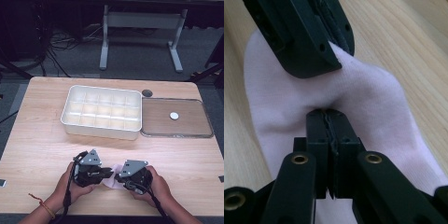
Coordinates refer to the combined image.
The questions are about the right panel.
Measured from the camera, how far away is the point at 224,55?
0.127 meters

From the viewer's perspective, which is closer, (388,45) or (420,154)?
(420,154)

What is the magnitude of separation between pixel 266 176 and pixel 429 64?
0.138m

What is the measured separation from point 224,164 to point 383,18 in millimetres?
160

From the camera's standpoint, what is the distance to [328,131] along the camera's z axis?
78mm

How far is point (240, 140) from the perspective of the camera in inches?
4.22

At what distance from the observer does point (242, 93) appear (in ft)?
0.389

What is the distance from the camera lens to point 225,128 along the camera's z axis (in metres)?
0.108

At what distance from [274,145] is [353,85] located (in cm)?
4.8

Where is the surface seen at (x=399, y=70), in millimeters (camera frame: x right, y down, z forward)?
(44, -30, 152)

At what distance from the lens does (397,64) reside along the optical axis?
154 mm

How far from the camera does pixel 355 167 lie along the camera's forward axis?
2.59 inches

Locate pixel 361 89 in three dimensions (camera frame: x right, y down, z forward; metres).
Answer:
(0.010, -0.009, 0.085)

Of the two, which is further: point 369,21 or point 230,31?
point 369,21

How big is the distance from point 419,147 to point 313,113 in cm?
5.6

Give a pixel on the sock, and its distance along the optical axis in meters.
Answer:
[371,106], 0.093 meters

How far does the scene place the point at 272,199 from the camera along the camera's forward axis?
0.151ft

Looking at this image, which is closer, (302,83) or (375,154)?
(375,154)
